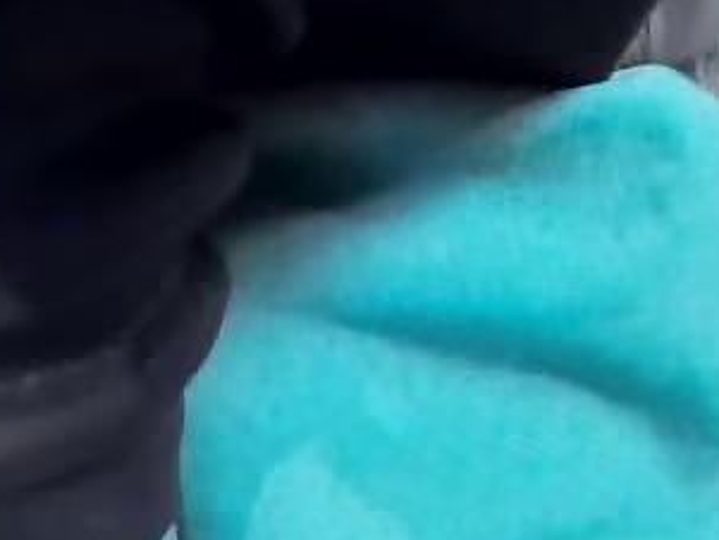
(1) For this image, determine the depth of the surface at (567,414).
A: 215mm
B: 98mm
Solution: B
(2) How much distance lies between the surface at (567,414) and the surface at (567,443), point to point?
Solution: 4mm
(3) Please report how much more distance separates the camera from the surface at (392,510) than from the surface at (80,479).
A: 47mm
B: 25mm
Solution: B
(4) need distance the teal clothes at (555,371) to the surface at (392,510)
Solution: 28mm
(5) How far is the surface at (390,491) away from the surface at (80,479)?
A: 10mm
B: 85mm
C: 20mm
D: 42mm
Solution: D
(6) I'd like the distance from the camera to the teal clothes at (555,371).
A: 97mm
B: 428mm
C: 204mm
D: 898mm
Solution: A
(7) what depth is the surface at (352,333) at
A: 21mm
B: 10mm
C: 91mm
D: 43mm
Solution: C
(8) Give the depth of the surface at (538,409) relative to the camera.
A: 201mm
B: 47mm
C: 97mm
Solution: C
